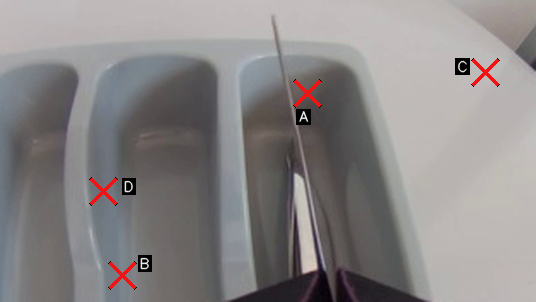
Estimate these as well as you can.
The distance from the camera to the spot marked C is 29.5 cm.
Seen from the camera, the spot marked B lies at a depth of 16.8 cm.
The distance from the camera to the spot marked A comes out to 19.2 cm.
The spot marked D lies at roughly 16.8 cm from the camera.
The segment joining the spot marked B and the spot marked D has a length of 3.9 cm.
